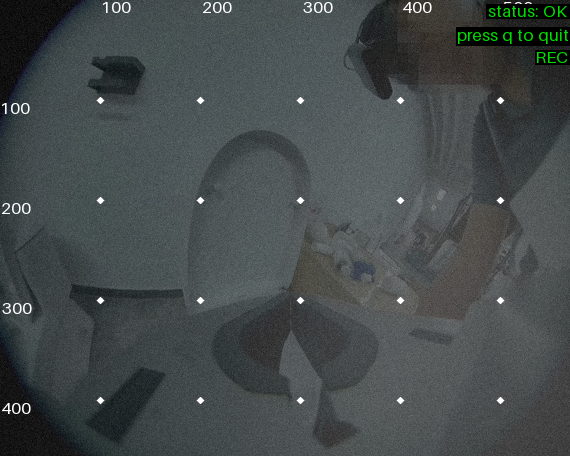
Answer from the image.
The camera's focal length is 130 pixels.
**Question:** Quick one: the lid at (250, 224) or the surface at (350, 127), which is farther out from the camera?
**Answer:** surface at (350, 127)

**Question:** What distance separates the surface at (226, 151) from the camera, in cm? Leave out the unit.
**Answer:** 25.5

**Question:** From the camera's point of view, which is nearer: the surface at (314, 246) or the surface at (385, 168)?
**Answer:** surface at (314, 246)

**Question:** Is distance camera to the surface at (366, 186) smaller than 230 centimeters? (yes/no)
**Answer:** Yes

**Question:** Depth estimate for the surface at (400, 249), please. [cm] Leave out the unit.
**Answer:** 312.3

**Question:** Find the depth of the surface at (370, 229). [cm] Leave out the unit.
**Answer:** 103.1

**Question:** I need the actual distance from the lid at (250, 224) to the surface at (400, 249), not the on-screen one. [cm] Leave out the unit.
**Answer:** 439.0

